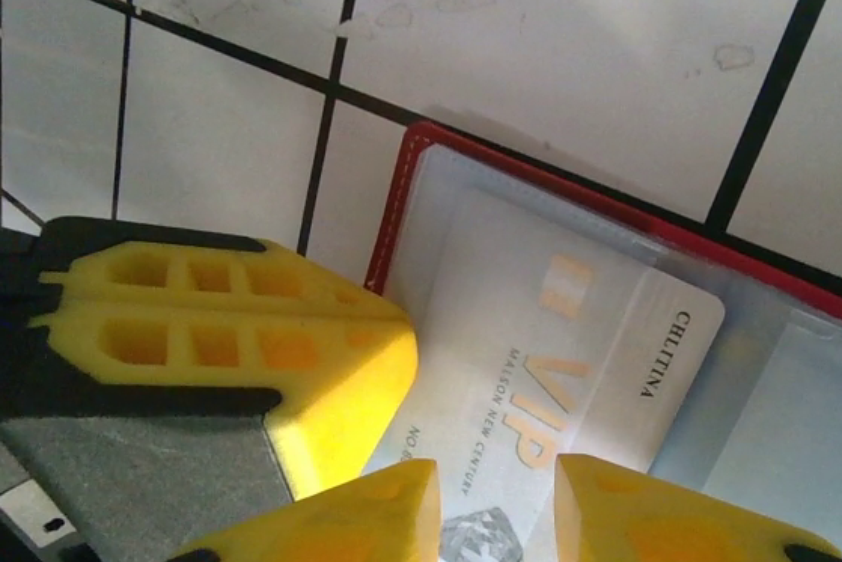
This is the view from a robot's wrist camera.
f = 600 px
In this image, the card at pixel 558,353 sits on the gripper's right.
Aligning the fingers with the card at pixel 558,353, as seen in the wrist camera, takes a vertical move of 0.8 centimeters up.
